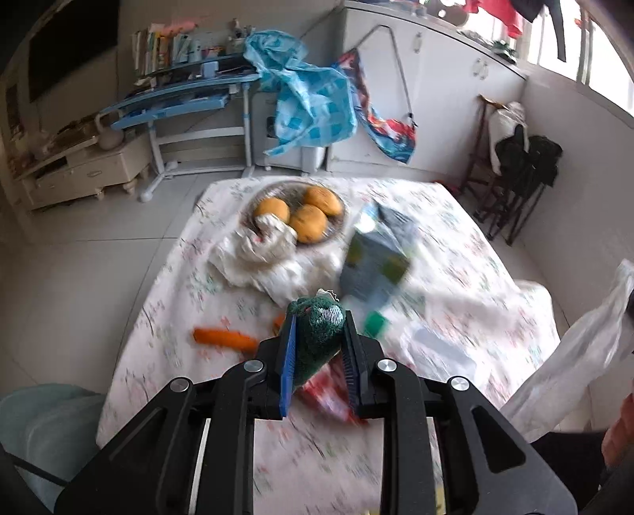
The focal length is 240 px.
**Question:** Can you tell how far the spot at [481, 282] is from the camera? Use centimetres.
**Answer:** 30.7

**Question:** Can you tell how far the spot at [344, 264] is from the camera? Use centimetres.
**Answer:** 22.9

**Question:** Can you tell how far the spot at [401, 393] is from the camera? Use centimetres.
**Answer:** 6.1

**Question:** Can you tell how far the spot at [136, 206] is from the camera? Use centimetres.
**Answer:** 106.6

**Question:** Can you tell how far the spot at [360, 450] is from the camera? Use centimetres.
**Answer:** 16.4

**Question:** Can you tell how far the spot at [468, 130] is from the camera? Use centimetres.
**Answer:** 111.3

